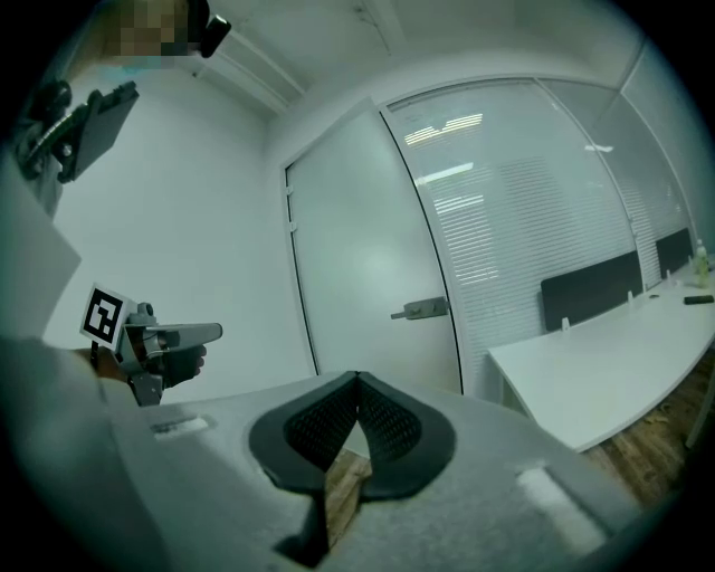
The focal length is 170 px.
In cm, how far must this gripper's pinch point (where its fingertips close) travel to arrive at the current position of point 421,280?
74.1

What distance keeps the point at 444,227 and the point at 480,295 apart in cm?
35.9

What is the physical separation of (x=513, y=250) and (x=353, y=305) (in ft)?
2.771

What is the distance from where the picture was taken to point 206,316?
0.715 m

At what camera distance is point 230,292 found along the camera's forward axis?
0.877m

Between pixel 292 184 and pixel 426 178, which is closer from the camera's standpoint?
pixel 426 178

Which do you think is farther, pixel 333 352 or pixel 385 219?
pixel 333 352

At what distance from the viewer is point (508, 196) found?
586 mm

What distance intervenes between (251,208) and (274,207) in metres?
0.179

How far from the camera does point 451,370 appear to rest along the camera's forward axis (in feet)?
2.347

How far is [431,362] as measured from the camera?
0.758 metres

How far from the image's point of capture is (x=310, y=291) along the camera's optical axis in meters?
1.072

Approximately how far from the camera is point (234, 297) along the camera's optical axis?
88.8 centimetres

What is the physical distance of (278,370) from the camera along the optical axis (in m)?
1.008

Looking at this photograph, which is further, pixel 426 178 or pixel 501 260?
pixel 426 178

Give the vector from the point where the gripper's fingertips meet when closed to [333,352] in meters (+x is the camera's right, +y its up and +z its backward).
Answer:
(-0.165, -0.363, -0.895)

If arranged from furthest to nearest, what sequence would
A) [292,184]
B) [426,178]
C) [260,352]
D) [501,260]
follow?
[292,184] > [260,352] > [426,178] > [501,260]

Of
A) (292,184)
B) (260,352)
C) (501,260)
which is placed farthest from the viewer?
(292,184)

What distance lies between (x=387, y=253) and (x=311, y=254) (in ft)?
1.669

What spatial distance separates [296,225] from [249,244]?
14.58 inches

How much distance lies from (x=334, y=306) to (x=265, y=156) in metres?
1.658

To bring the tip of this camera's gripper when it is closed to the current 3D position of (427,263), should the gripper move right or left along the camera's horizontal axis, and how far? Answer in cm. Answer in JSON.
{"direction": "right", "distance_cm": 32.3}

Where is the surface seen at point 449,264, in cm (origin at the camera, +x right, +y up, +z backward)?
(40.7, 10.0, -71.9)

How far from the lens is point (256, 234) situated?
112.9 centimetres

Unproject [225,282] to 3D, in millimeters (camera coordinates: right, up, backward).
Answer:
(-824, 23, -858)

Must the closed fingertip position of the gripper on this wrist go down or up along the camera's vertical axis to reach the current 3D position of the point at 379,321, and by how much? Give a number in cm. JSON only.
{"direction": "down", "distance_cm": 13.4}

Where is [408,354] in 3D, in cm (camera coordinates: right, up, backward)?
(24.1, -35.1, -80.7)
